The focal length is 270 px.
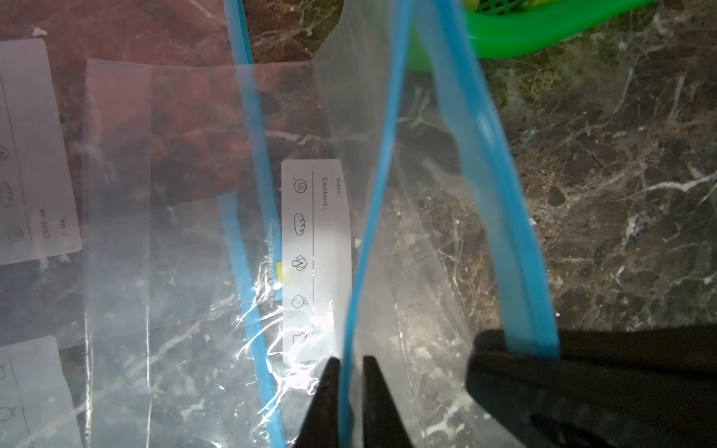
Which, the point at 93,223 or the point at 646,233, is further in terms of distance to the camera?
the point at 646,233

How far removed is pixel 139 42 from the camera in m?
0.18

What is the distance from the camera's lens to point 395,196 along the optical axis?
0.692ft

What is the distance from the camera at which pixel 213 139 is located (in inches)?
7.45

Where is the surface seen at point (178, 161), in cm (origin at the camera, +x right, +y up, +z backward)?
(-12.9, 4.2, -18.6)

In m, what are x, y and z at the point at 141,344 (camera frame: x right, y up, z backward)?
(-0.155, -0.081, -0.185)

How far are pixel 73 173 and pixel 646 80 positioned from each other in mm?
468

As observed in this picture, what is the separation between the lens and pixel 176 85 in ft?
0.60

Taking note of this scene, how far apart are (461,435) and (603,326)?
0.502 feet

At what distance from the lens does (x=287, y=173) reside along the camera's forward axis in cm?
19.8

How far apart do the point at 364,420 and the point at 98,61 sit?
26.1 centimetres

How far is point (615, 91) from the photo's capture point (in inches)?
9.45

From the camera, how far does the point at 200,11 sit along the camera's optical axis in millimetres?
186

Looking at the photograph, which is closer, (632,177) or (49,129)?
(49,129)

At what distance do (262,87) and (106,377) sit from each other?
0.732ft

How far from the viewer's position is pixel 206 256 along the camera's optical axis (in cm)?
19.0

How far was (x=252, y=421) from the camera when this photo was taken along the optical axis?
0.20 meters

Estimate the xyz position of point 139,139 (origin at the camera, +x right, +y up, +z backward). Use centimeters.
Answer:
(-15.5, 5.6, -18.2)

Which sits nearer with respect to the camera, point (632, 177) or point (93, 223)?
point (93, 223)

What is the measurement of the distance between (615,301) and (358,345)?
0.753ft

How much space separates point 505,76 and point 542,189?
0.311 ft
